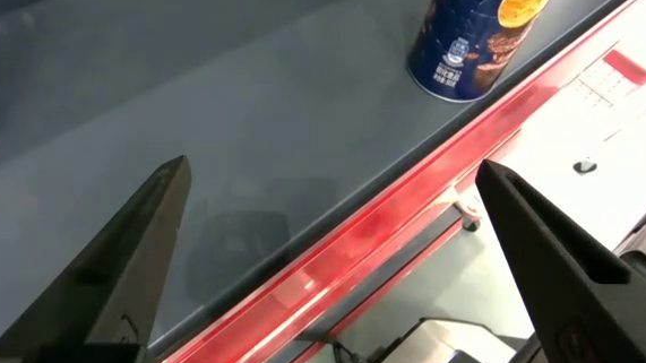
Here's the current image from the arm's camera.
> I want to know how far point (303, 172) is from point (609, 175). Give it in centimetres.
160.6 centimetres
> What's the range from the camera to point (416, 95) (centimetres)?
26.5 centimetres
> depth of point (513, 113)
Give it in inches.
11.2 inches
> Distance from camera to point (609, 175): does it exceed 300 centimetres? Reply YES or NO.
NO
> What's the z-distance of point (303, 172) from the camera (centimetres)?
22.8 centimetres
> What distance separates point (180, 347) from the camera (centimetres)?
17.6 centimetres
